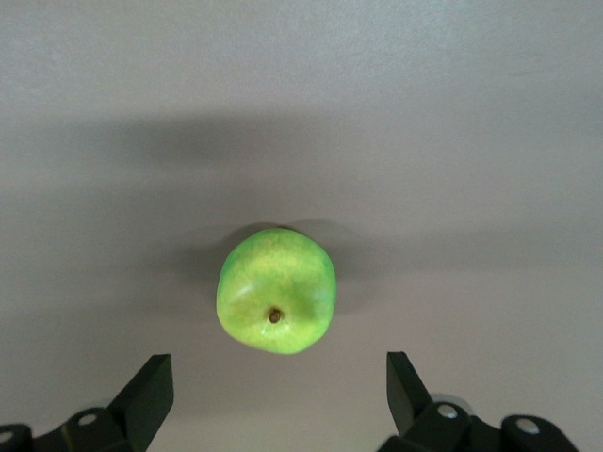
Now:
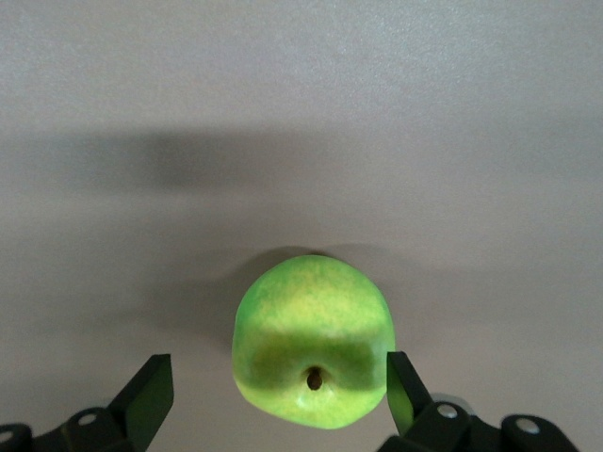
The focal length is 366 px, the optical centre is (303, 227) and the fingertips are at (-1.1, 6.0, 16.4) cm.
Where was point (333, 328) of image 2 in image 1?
[284, 278]
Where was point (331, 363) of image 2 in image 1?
[283, 303]
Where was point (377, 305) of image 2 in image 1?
[318, 262]
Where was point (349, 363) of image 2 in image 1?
[296, 303]
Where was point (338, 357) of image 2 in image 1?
[288, 298]
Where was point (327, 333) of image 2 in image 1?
[279, 282]
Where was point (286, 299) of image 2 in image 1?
[251, 259]
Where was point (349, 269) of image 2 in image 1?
[301, 238]
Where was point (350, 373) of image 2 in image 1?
[298, 309]
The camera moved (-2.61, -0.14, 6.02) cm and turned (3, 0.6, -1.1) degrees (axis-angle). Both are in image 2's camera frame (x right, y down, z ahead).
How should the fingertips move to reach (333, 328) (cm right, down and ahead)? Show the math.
Same point in image 1: (284, 278)
Lens distortion: small
Corrected for the turn = (284, 278) rotated by (-3, -0.6, 1.1) degrees = (279, 297)
Disparity in x = 279 − 333 = -54 px
Pixels from centre = 279 − 303 = -24 px
Depth = (focal length × move right − pixels from centre × move ahead) / disparity = (366 × (-2.61) − (-24) × 6.02) / (-54) = (-955.26 − (-144.48)) / (-54) = -810.78 / (-54) = 15.0 cm
Right of the camera = (x − centre x) × depth / focal length = (333 − 303) × 15.0 / 366 = 1.2 cm
Down from the camera = (y − centre y) × depth / focal length = (328 − 227) × 15.0 / 366 = 4.1 cm
Offset = (right, down, depth) − fingertips = (1.2, 4.1, 15.0) − (-1.1, 6.0, 16.4) = (2.3, -1.9, -1.4) cm
Between the fingers? no
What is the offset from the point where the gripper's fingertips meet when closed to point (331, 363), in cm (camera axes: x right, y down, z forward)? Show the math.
Same point in image 1: (283, 303)
Lens distortion: small
Corrected for the turn = (283, 303) rotated by (-3, -0.6, 1.1) degrees = (277, 323)
Disparity in x = 277 − 331 = -54 px
Pixels from centre = 277 − 303 = -26 px
Depth = (focal length × move right − pixels from centre × move ahead) / disparity = (366 × (-2.61) − (-26) × 6.02) / (-54) = (-955.26 − (-156.52)) / (-54) = -798.74 / (-54) = 14.8 cm
Right of the camera = (x − centre x) × depth / focal length = (331 − 303) × 14.8 / 366 = 1.1 cm
Down from the camera = (y − centre y) × depth / focal length = (363 − 227) × 14.8 / 366 = 5.5 cm
Offset = (right, down, depth) − fingertips = (1.1, 5.5, 14.8) − (-1.1, 6.0, 16.4) = (2.2, -0.5, -1.6) cm
Between the fingers? maybe
